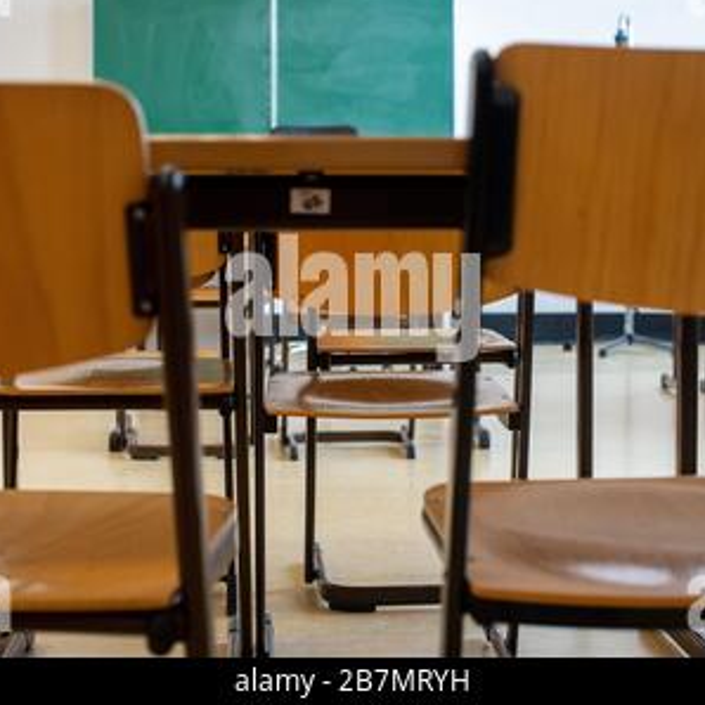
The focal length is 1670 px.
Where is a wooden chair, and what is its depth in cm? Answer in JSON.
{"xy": [374, 382], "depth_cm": 262.2}
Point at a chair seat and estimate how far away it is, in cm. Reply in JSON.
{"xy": [377, 396], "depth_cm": 249.6}
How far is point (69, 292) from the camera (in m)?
1.53
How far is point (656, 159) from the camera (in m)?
1.56
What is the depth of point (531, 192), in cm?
157.8
